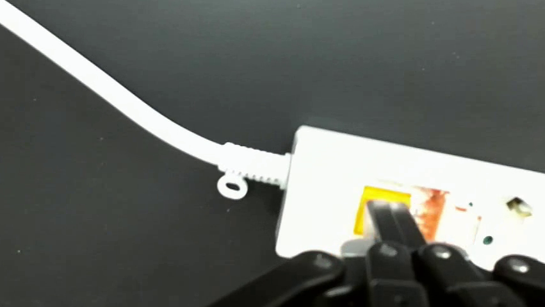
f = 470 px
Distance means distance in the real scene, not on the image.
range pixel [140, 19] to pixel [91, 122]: 2.0 in.
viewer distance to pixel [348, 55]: 8.2 in.
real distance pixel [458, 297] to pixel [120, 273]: 7.1 in.
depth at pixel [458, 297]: 3.9 in.
